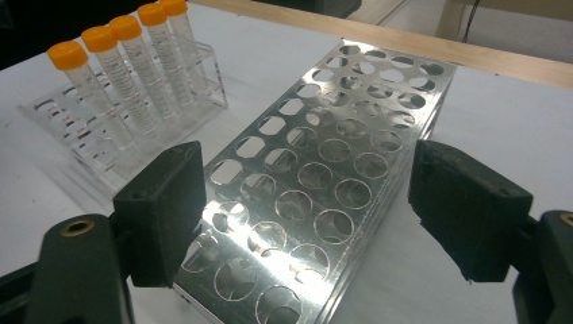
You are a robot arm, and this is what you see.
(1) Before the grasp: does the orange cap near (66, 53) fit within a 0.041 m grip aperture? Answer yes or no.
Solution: Yes
